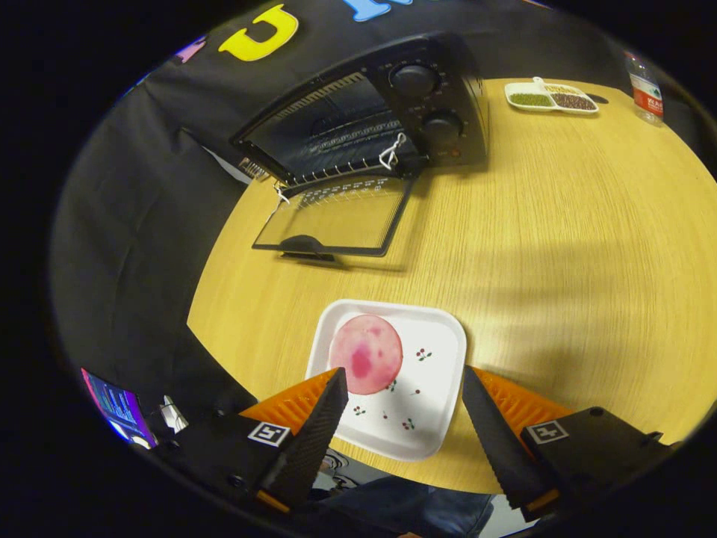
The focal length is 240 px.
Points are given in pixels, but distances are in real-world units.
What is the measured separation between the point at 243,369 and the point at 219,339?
0.482 feet

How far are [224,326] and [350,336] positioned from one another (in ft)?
1.16

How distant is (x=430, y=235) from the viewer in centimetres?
23.5

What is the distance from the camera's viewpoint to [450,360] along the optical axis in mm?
175

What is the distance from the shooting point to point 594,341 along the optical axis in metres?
0.11

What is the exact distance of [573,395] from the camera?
0.10m

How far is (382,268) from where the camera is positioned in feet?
0.84

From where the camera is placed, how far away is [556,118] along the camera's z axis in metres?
0.19

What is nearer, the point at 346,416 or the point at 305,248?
the point at 346,416

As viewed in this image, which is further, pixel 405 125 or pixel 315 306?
pixel 315 306

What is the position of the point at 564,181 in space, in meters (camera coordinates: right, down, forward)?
(0.196, -0.105, 0.164)

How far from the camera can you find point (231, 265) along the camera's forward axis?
0.53 metres

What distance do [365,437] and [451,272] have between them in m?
0.20

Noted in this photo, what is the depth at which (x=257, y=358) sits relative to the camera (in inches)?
13.11

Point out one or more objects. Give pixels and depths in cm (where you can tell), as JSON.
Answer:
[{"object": "pink food slice", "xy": [364, 353], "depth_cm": 22.2}, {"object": "white plate", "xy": [426, 418], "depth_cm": 16.4}, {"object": "toaster oven", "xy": [373, 112]}]

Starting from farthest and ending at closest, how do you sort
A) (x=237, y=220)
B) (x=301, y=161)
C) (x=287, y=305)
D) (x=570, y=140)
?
(x=237, y=220) > (x=301, y=161) > (x=287, y=305) > (x=570, y=140)

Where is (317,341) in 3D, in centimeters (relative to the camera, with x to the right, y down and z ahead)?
(-4.5, 8.5, 24.6)

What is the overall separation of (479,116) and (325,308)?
0.28 m
